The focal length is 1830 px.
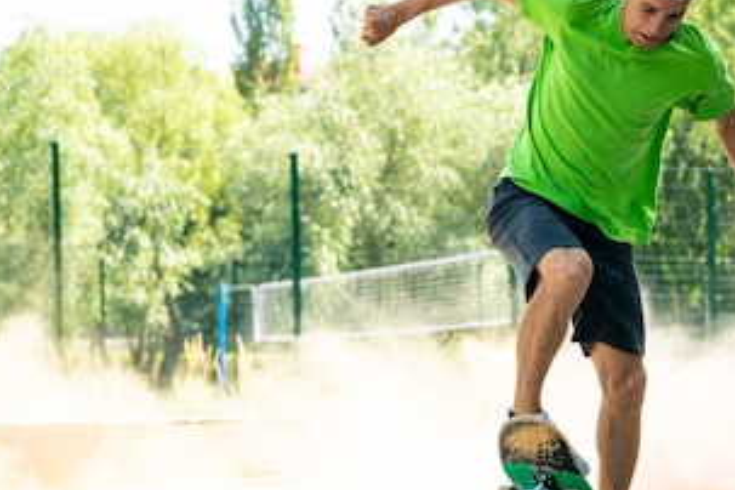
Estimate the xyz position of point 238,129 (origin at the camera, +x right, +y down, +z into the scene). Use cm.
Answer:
(-306, -274, 4360)

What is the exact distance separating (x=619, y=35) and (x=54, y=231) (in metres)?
9.16

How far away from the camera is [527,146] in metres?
5.04

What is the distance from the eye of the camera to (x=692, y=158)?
122 feet

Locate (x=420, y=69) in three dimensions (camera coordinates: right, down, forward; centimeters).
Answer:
(114, -378, 3971)

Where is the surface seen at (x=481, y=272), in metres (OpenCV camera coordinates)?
(1.09, 0.27, 17.59)

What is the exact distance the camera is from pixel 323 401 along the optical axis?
561 inches

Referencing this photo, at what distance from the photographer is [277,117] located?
133 feet

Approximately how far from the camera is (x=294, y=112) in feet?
132

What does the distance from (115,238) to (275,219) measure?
3.18m

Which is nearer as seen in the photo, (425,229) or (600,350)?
(600,350)

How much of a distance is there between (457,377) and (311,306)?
7.20 feet

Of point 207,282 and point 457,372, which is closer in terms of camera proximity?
point 457,372

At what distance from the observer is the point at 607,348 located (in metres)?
4.87

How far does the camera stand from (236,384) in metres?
14.8

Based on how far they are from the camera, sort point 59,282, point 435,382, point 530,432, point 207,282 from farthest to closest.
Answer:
point 207,282 > point 435,382 > point 59,282 > point 530,432

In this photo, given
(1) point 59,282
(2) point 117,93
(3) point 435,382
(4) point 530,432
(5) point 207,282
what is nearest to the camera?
(4) point 530,432

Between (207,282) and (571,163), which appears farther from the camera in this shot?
(207,282)

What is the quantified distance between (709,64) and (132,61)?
136 ft

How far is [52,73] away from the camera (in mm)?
40658

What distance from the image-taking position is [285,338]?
16.9m

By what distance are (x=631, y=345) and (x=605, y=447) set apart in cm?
28

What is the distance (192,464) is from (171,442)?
0.69 feet
